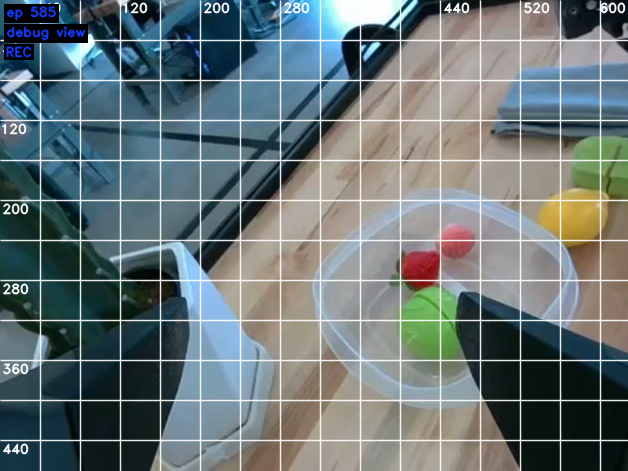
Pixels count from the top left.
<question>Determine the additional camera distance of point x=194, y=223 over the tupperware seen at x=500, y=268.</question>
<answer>Around 6.3 ft, I think.</answer>
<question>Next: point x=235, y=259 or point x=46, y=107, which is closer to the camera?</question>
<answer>point x=235, y=259</answer>
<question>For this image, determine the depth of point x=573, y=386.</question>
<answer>Somewhere near 0.2 ft.</answer>
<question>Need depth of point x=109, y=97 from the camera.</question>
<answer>The camera is 15.4 ft from point x=109, y=97.</answer>
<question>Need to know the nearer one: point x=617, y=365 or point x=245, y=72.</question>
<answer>That would be point x=617, y=365.</answer>
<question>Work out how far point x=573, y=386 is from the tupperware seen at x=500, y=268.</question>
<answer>Just about 1.0 ft.</answer>
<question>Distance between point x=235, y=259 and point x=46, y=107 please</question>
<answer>9.0 ft</answer>
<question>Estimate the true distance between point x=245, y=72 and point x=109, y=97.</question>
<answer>Close to 6.8 ft.</answer>
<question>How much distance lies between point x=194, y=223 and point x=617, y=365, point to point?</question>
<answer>The distance is about 7.7 ft.</answer>
